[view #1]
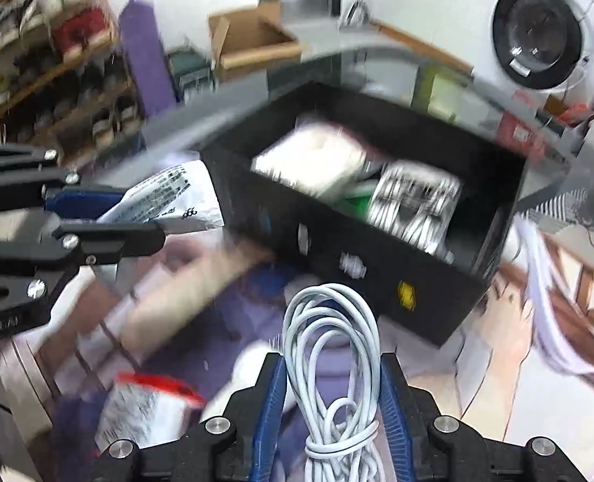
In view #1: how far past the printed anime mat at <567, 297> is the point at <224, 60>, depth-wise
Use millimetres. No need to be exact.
861
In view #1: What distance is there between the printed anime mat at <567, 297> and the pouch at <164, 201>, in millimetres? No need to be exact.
269
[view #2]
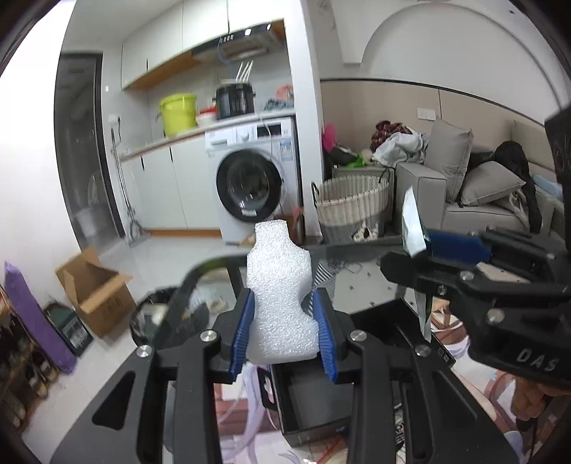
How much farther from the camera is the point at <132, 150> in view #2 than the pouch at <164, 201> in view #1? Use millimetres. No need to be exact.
1611
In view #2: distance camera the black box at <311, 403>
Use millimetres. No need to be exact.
195
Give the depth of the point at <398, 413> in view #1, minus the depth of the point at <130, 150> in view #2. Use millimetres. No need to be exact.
-1650
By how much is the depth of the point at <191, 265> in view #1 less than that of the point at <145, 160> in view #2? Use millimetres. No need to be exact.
1368
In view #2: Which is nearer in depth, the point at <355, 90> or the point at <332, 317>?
point at <332, 317>
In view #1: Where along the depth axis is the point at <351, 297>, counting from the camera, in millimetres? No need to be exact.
116
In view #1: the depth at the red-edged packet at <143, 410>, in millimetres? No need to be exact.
140
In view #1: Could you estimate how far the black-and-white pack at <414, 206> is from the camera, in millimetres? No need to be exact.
193
